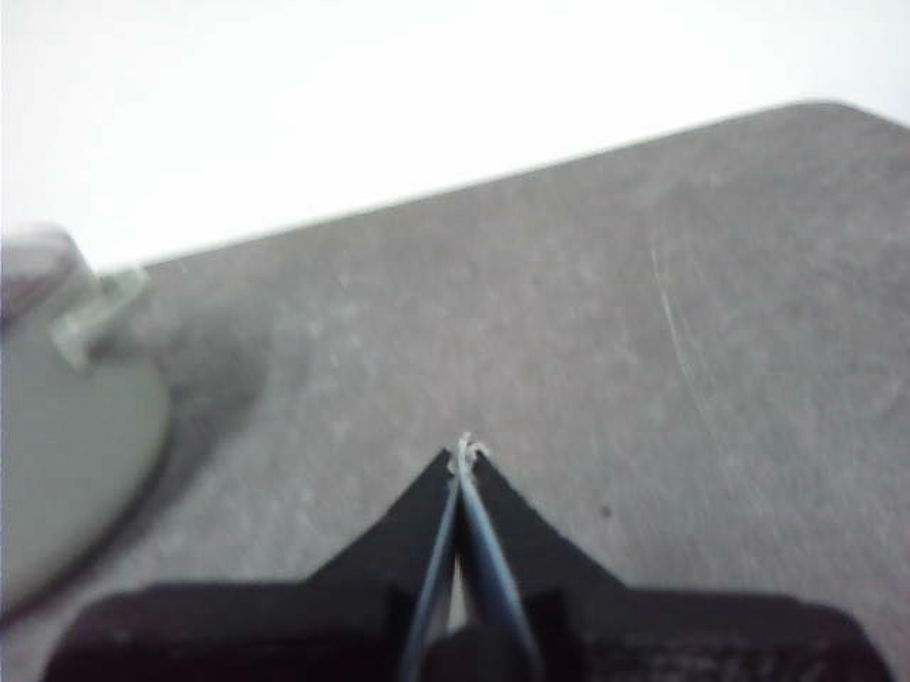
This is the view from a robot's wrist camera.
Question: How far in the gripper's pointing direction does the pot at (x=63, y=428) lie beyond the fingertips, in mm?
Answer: 177

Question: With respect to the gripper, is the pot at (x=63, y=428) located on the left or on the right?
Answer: left

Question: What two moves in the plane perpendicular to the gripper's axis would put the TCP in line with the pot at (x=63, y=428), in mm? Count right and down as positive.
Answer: [-206, 90]

